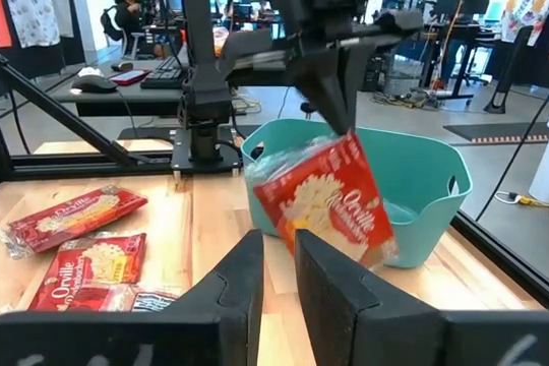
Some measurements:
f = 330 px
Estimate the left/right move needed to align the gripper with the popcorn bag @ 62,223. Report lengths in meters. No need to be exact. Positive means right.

-0.26

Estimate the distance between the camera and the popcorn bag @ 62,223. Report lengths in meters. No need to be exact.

0.44

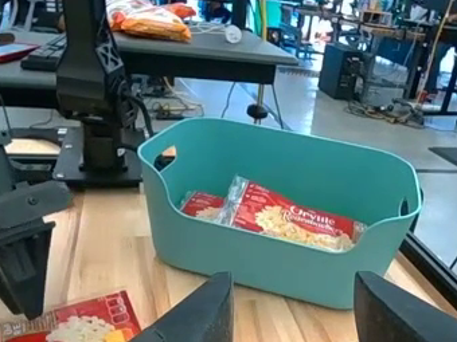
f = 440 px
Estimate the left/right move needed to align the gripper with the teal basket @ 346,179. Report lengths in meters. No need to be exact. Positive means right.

0.10

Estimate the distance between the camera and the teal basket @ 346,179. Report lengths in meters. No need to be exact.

0.53

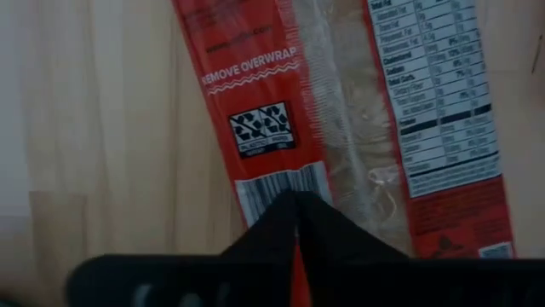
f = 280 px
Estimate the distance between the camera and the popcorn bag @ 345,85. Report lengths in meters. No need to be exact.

0.10

